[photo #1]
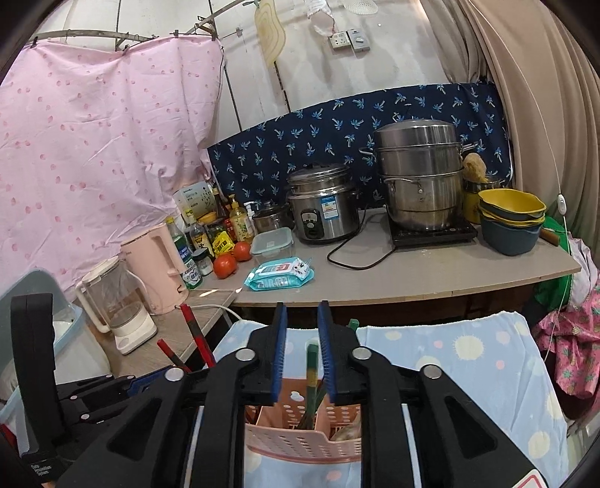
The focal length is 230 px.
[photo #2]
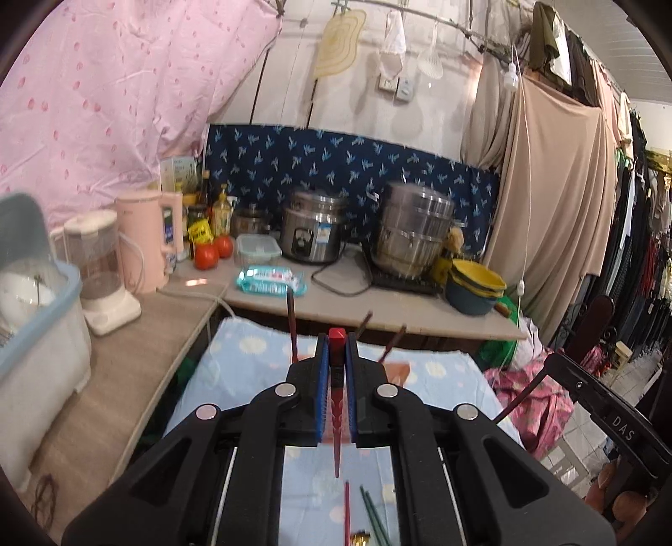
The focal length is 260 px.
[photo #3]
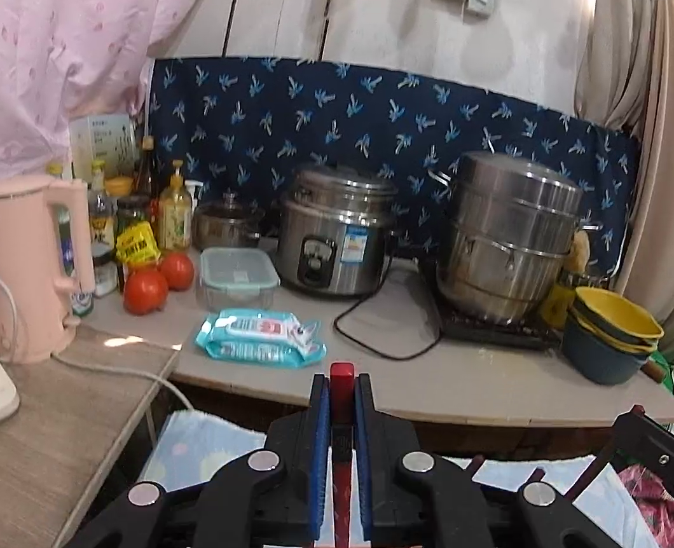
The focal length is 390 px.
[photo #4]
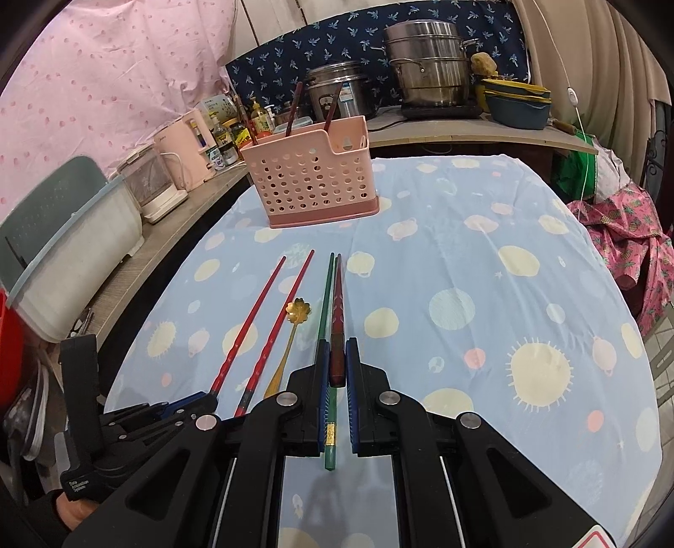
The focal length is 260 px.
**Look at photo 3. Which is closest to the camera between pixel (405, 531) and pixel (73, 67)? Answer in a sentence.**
Of the two, pixel (405, 531) and pixel (73, 67), the one nearest the camera is pixel (405, 531).

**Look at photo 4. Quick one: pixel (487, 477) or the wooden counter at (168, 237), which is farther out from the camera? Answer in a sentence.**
Between the wooden counter at (168, 237) and pixel (487, 477), the object deeper in the scene is the wooden counter at (168, 237).

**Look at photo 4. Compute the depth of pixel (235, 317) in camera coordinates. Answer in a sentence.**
Pixel (235, 317) appears at a camera distance of 30.4cm.

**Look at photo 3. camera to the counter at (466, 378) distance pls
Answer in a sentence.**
Relative to the camera, the counter at (466, 378) sits at a depth of 64.7cm.

